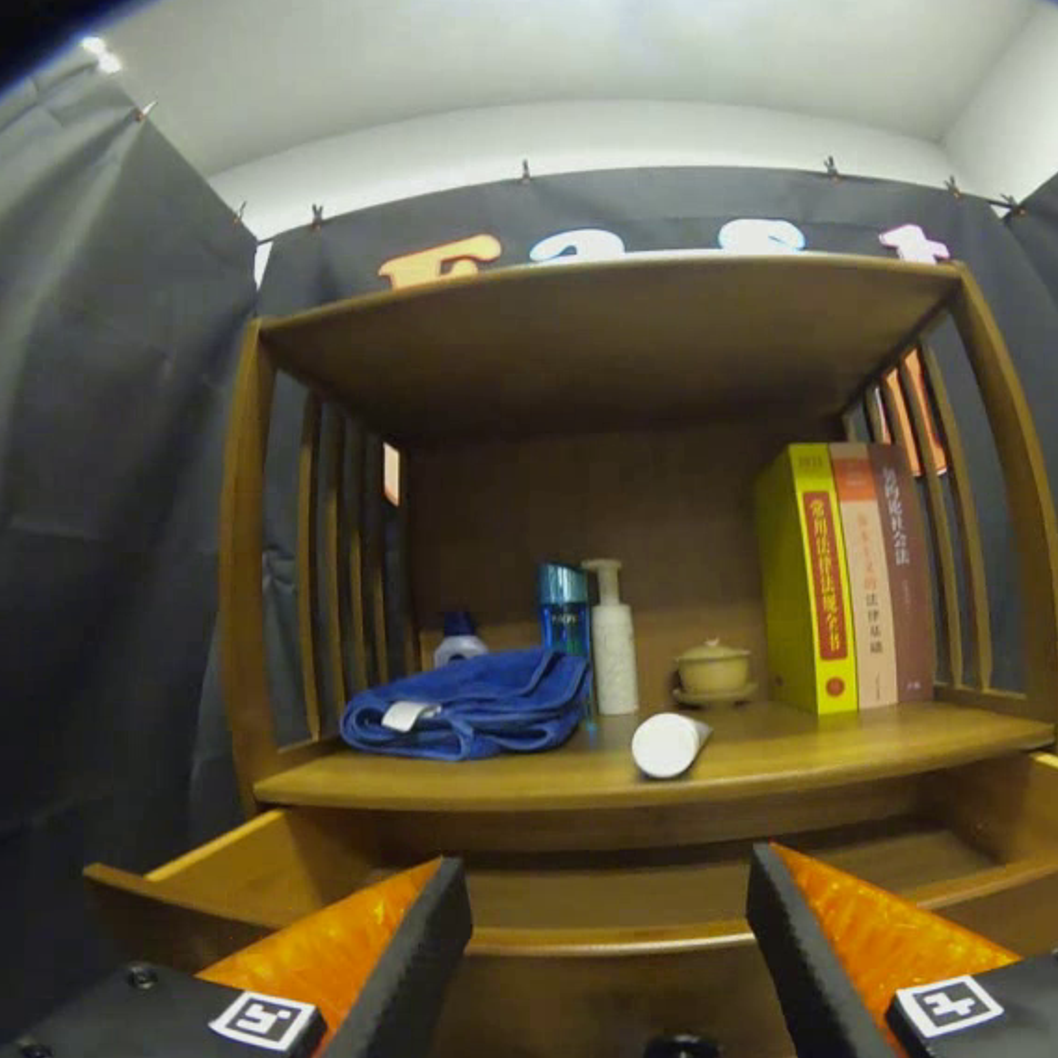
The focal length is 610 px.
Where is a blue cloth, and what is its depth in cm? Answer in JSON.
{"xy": [502, 696], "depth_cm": 47.0}
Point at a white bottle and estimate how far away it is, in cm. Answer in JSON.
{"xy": [610, 618], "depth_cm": 64.9}
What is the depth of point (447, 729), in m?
0.443
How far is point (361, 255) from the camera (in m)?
1.351
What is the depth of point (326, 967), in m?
0.088
